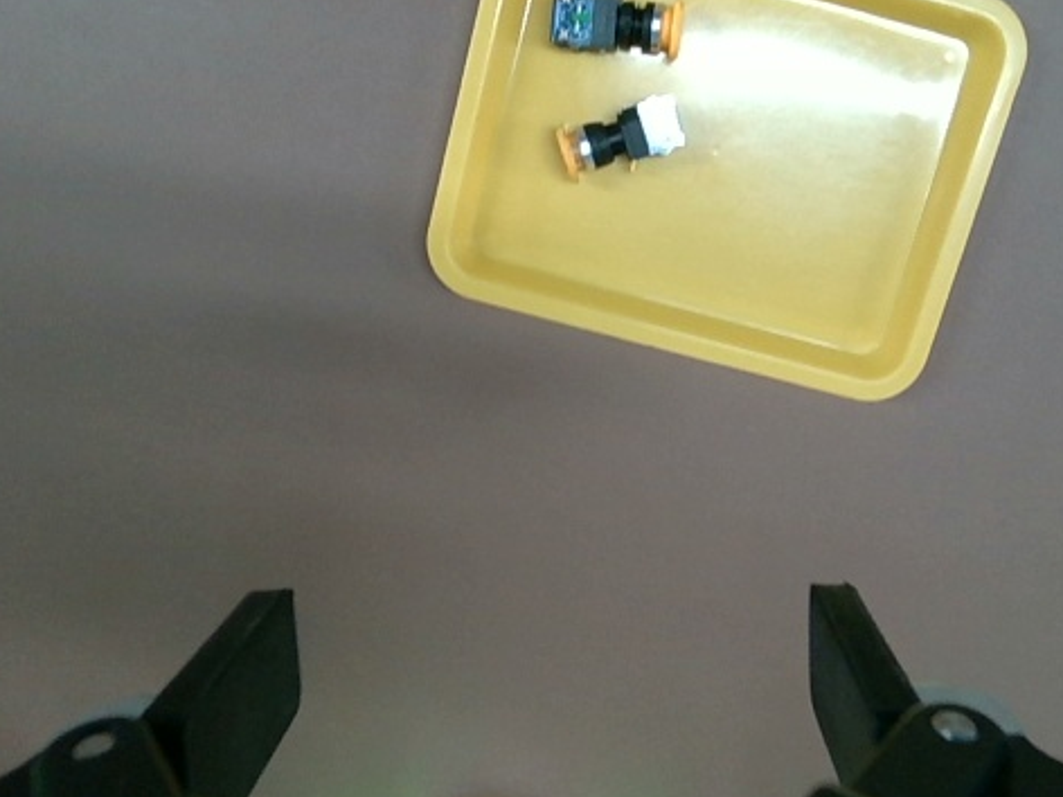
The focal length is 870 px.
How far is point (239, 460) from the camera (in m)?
0.619
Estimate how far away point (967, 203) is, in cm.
54.4
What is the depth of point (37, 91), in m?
0.577
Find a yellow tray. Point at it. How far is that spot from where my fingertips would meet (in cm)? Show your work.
Where the fingertips would meet: pixel (553, 602), depth ≈ 16.4 cm
Yellow tray: pixel (789, 248), depth ≈ 57.9 cm
Forward = object depth - fingertip depth = 57.9 - 16.4 = 41.5 cm
Right of the fingertips ≈ 12.9 cm
Down from the fingertips ≈ -8.4 cm
Distance = sqrt(forward^2 + right^2 + down^2) = sqrt(41.5^2 + 12.9^2 + (-8.4)^2) = 44.3 cm
